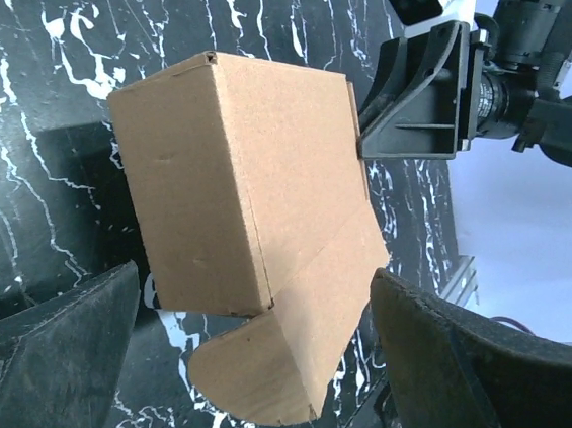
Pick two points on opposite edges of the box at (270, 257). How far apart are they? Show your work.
Physical size ≈ 13.5 cm
Edge pixels: (218, 52), (311, 419)
Size in the image = √((311 - 218)² + (419 - 52)²) = 379 px
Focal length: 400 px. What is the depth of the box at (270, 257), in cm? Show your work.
Distance = focal length × physical size / size in the image = 400 × 13.5 / 379 = 14.2 cm
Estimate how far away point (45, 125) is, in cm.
17.5
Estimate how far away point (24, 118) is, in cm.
16.9
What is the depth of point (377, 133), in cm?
28.1
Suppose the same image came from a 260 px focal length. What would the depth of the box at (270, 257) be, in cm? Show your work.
Distance = focal length × physical size / size in the image = 260 × 13.5 / 379 = 9.3 cm
